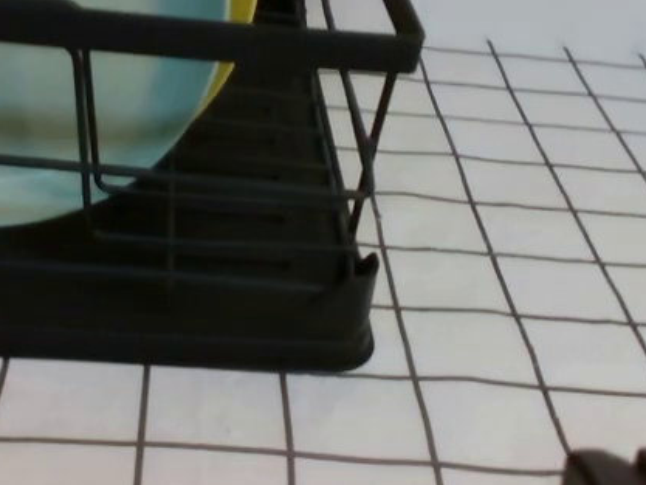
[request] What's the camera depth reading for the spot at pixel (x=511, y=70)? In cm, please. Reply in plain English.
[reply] Its depth is about 59.0 centimeters.
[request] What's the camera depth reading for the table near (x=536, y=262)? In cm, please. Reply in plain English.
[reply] Its depth is about 44.1 centimeters.
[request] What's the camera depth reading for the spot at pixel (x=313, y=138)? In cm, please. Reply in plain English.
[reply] Its depth is about 46.2 centimeters.
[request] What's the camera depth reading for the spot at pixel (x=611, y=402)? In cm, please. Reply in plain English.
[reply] Its depth is about 37.7 centimeters.
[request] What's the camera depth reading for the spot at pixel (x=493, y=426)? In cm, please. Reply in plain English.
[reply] Its depth is about 35.2 centimeters.
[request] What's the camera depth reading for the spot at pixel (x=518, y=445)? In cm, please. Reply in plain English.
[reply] Its depth is about 34.8 centimeters.
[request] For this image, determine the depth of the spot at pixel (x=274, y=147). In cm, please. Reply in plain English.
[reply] Around 45.0 centimeters.
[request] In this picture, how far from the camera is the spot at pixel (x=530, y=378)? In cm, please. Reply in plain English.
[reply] That's 37.7 centimeters.
